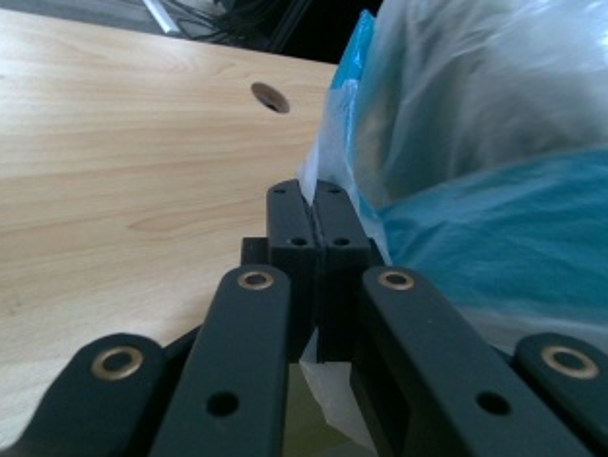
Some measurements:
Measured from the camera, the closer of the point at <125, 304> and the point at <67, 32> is the point at <125, 304>.
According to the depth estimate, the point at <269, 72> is forty-nine centimetres from the camera.
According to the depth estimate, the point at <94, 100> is thirty centimetres from the camera.
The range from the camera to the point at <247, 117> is forty centimetres.
